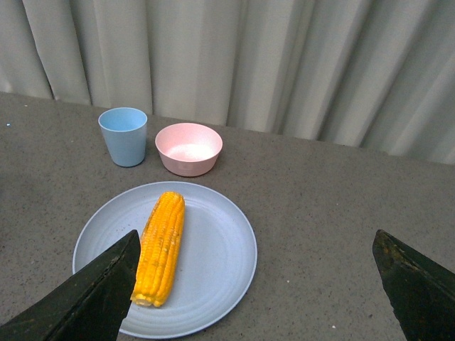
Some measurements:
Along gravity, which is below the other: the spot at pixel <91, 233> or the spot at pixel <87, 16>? The spot at pixel <91, 233>
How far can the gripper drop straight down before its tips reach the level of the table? Approximately 25.2 cm
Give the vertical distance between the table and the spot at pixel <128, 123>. Approximately 6.0 cm
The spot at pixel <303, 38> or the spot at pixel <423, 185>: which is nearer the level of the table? The spot at pixel <423, 185>
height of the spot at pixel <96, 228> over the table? Approximately 2.2 cm
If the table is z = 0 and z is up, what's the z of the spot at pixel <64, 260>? Approximately 0.0 cm
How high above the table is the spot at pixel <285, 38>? Approximately 20.3 cm
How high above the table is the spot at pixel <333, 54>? Approximately 18.7 cm
